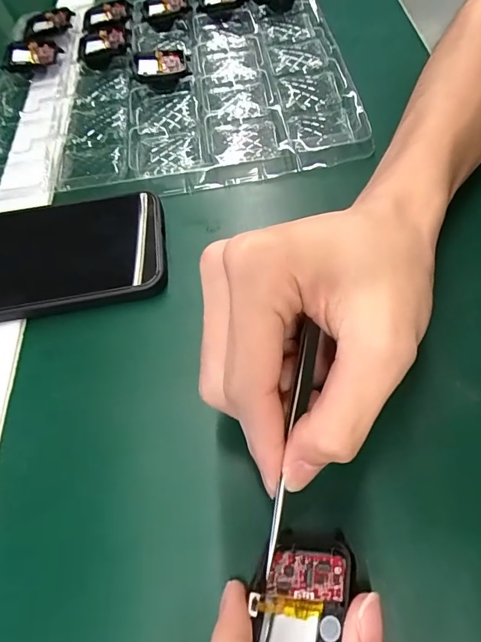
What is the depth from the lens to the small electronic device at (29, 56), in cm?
37.2
